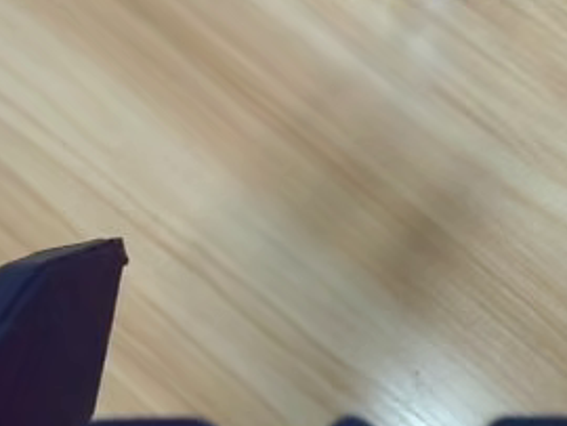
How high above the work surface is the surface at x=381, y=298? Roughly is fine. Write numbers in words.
zero centimetres
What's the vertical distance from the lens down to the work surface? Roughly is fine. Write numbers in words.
thirty centimetres
